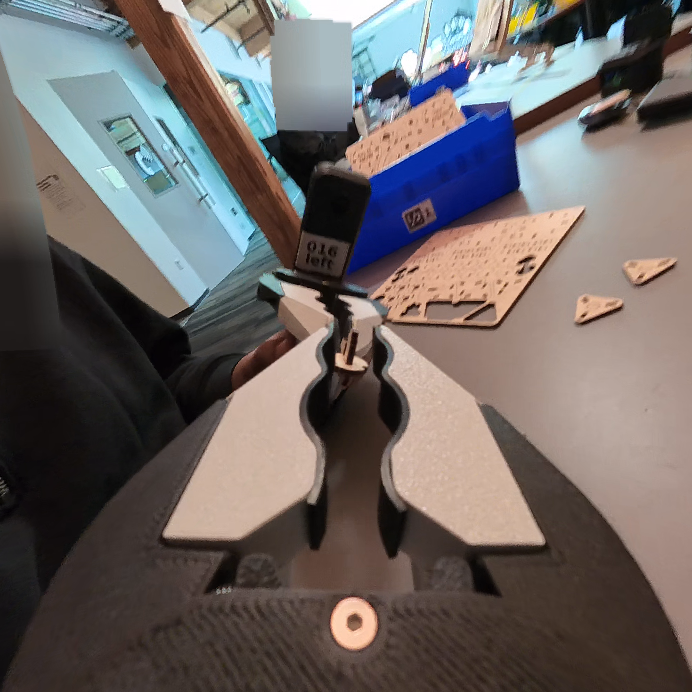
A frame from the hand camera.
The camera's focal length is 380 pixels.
In camera coordinates, point 508,484 has a depth of 72 millimeters.
As far as I can tell, the blue bin at 442,173 is 480 millimeters from the camera.
Measured from the camera, the closer of the flat laser-cut wooden sheet at 481,266 and point 499,459 is point 499,459.
The distance from the camera to point 500,234 is 408 millimeters.
The camera sees point 350,206 at a depth of 288 millimeters.
Of point 534,49 and point 496,419, the lower depth value goes to point 496,419.
